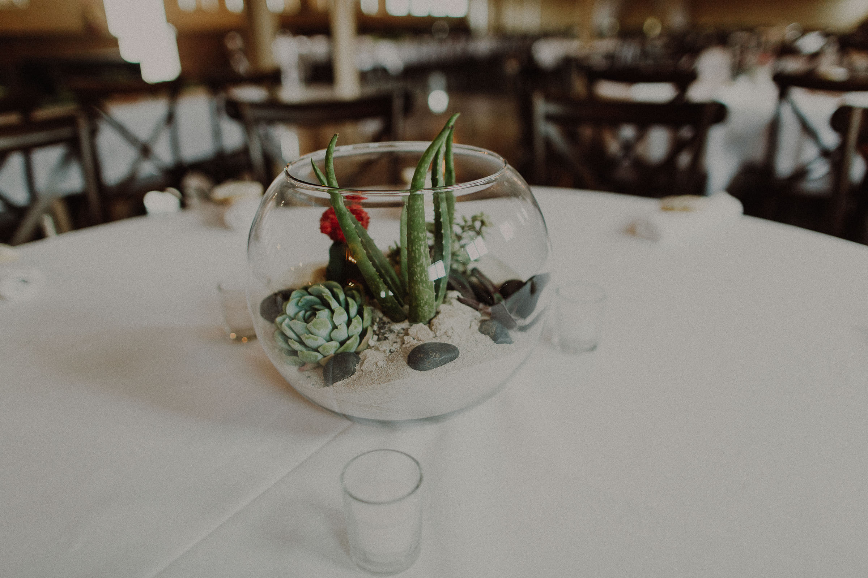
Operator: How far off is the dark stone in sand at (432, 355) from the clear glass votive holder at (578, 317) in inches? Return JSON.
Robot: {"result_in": 7.0}
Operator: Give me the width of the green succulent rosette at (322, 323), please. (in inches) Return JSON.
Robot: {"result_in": 2.4}
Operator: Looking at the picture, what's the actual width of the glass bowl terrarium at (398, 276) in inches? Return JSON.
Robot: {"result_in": 7.6}
